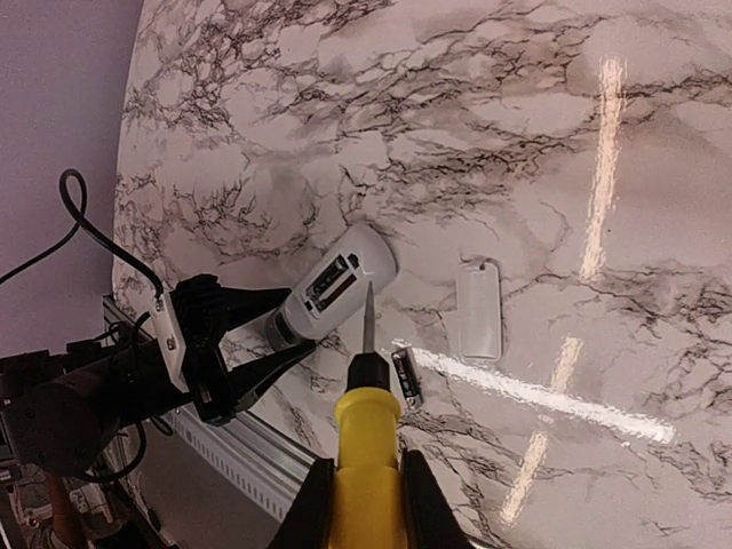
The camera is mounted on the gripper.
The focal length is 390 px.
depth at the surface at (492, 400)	23 cm
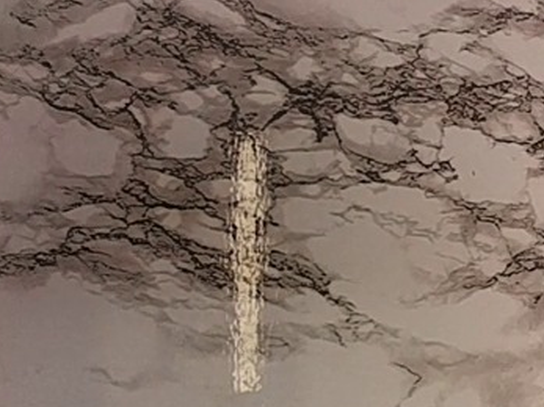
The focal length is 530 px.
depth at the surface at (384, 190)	25 cm
